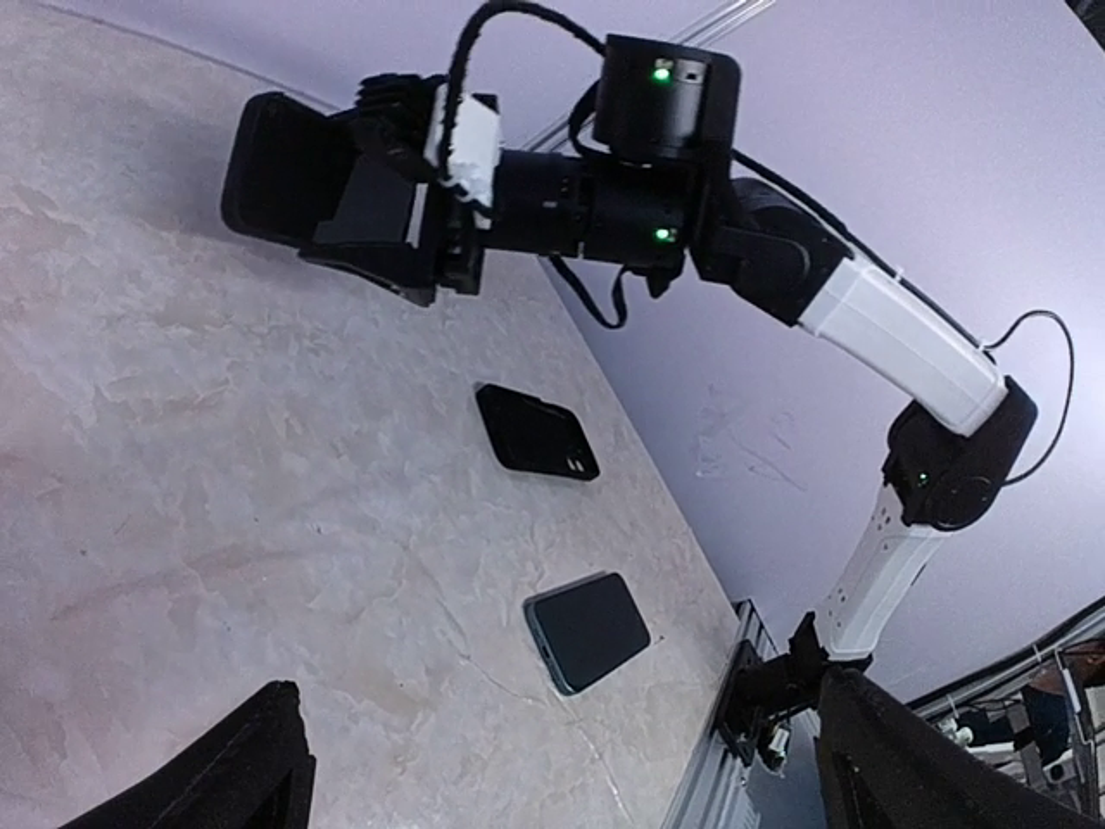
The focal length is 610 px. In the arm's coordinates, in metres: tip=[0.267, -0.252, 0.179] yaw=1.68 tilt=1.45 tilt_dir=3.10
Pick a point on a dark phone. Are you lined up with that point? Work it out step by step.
Dark phone: pixel (536, 436)
Where the gripper would land, going straight down: (186, 803)
Error right in the image ~ 0.174 m
Error up in the image ~ 0.367 m
Image right, in the arm's axes = (cos(yaw), sin(yaw)) = (cos(1.68), sin(1.68)) = (-0.109, 0.994)
Image up, in the arm's axes = (-sin(yaw), cos(yaw)) = (-0.994, -0.109)
Move = error right * image right + error up * image up = 0.174 * (-0.109, 0.994) + 0.367 * (-0.994, -0.109) = (-0.384, 0.133) m
Target = tip + move = (0.267, -0.252) + (-0.384, 0.133) = (-0.117, -0.119) m
Distance to move = sqrt((-0.384)**2 + 0.133**2) = 0.406 m
Lined up (within 0.02 m)? 0.406 >= 0.02, so no
